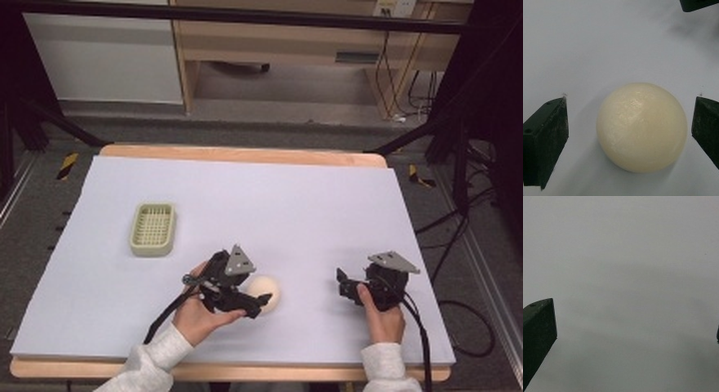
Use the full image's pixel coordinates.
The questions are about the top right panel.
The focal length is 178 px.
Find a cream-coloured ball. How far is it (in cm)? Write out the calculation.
Pixel: (642, 126)
Edge pixels: (642, 82), (642, 171)
Size in the image = 171 - 82 = 89 px
Real size ≈ 6.5 cm
Distance from the camera = focal length × real size / size in the image = 178 × 6.5 / 89 = 13.0 cm
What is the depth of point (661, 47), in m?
0.207
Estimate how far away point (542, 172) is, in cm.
7.0
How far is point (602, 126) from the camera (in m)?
0.125
